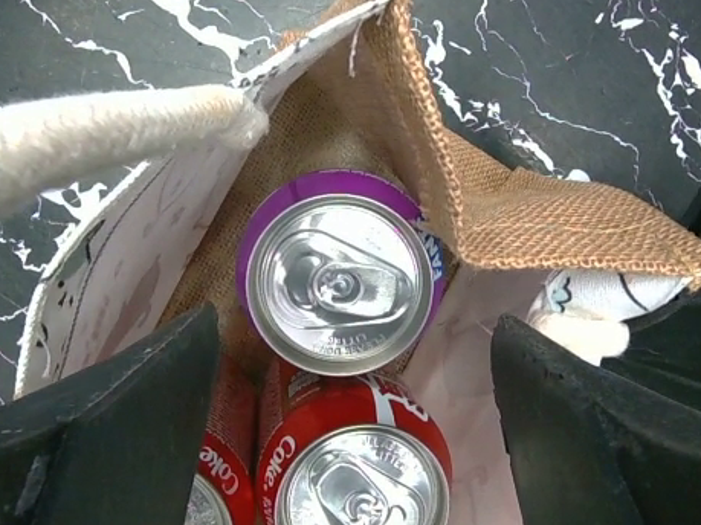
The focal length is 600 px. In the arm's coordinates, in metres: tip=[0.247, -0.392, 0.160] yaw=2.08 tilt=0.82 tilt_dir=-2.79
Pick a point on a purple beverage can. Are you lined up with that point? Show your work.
Purple beverage can: at (341, 270)
Spot straight below the gripper: (338, 307)
Error right in the image ~ 0.001 m
Error up in the image ~ 0.010 m
Image right, in the arm's axes = (cos(yaw), sin(yaw)) = (cos(2.08), sin(2.08)) = (-0.487, 0.873)
Image up, in the arm's axes = (-sin(yaw), cos(yaw)) = (-0.873, -0.487)
Move = error right * image right + error up * image up = 0.001 * (-0.487, 0.873) + 0.010 * (-0.873, -0.487) = (-0.009, -0.004) m
Target = tip + move = (0.247, -0.392) + (-0.009, -0.004) = (0.238, -0.396) m
Distance to move = sqrt((-0.009)**2 + (-0.004)**2) = 0.010 m
Lined up (within 0.02 m)? 0.010 < 0.02, so yes
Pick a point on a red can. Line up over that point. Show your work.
Red can: at (355, 464)
Spot straight below the gripper: (338, 307)
Error right in the image ~ 0.005 m
Error up in the image ~ -0.049 m
Image right, in the arm's axes = (cos(yaw), sin(yaw)) = (cos(2.08), sin(2.08)) = (-0.487, 0.873)
Image up, in the arm's axes = (-sin(yaw), cos(yaw)) = (-0.873, -0.487)
Move = error right * image right + error up * image up = 0.005 * (-0.487, 0.873) + (-0.049) * (-0.873, -0.487) = (0.040, 0.028) m
Target = tip + move = (0.247, -0.392) + (0.040, 0.028) = (0.287, -0.364) m
Distance to move = sqrt(0.040**2 + 0.028**2) = 0.049 m
Already lined up (within 0.02 m)? 0.049 >= 0.02, so no
